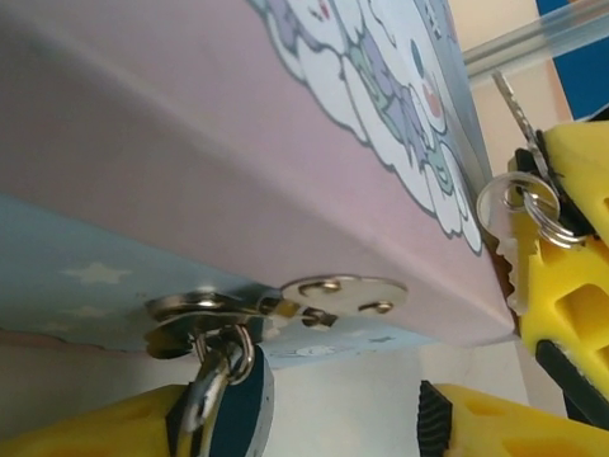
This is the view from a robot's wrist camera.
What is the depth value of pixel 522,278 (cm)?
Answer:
About 10.0 cm from the camera.
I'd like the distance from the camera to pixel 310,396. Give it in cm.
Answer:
It's about 16.7 cm away.
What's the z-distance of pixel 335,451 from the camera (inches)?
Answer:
Its depth is about 6.8 in.
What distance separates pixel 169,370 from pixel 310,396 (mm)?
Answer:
Roughly 64 mm in a straight line.
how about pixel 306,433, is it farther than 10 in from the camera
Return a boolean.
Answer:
False
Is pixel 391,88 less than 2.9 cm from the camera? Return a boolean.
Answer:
False
